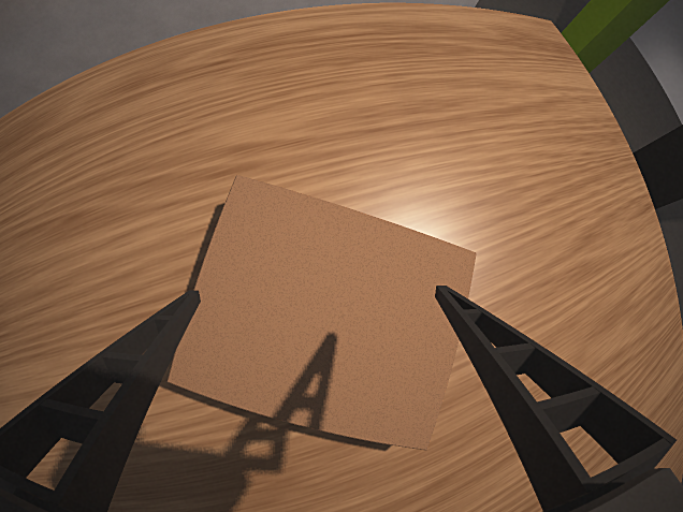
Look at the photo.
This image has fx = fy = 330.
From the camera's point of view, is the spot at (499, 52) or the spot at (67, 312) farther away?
the spot at (499, 52)
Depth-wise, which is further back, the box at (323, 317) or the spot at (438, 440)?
the spot at (438, 440)
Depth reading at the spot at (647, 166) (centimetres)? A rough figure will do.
115 centimetres
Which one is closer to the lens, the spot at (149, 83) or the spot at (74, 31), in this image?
the spot at (149, 83)
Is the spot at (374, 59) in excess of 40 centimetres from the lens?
no
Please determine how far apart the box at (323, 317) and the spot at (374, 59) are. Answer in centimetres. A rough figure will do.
27 centimetres
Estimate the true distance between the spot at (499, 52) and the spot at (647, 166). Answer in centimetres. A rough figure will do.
157 centimetres
